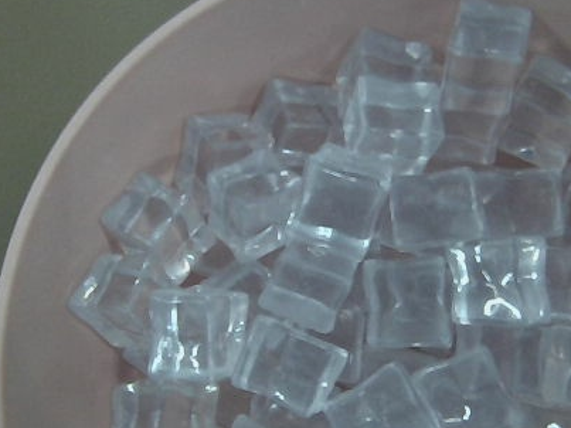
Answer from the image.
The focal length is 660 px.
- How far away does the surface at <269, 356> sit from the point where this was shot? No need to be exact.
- Looks like 18 cm.
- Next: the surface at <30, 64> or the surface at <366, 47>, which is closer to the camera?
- It's the surface at <366, 47>.
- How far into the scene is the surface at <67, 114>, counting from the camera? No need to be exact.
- Around 29 cm.
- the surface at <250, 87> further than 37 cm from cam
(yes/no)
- no
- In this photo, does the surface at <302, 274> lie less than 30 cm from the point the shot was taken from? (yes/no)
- yes
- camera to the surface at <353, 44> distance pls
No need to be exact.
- It's roughly 20 cm from the lens.
